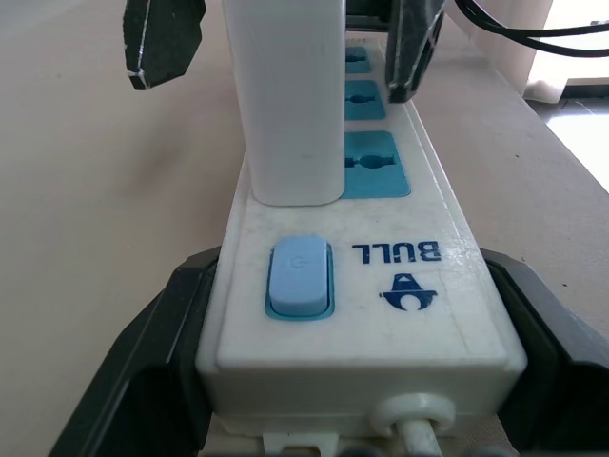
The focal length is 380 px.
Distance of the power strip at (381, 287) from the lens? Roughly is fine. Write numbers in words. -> three inches
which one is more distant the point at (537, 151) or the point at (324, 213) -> the point at (537, 151)
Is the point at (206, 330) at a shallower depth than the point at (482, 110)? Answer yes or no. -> yes
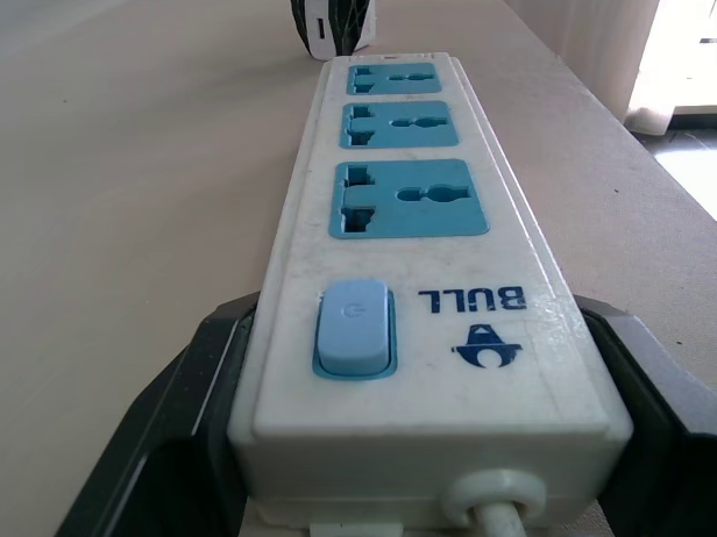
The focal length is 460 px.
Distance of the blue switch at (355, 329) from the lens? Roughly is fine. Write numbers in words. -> three inches
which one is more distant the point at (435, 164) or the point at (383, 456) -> the point at (435, 164)
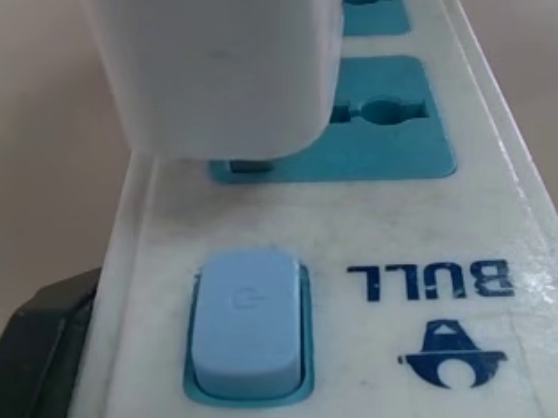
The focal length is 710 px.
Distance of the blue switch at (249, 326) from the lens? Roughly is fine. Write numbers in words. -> three inches
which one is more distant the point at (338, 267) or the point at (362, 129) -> the point at (362, 129)
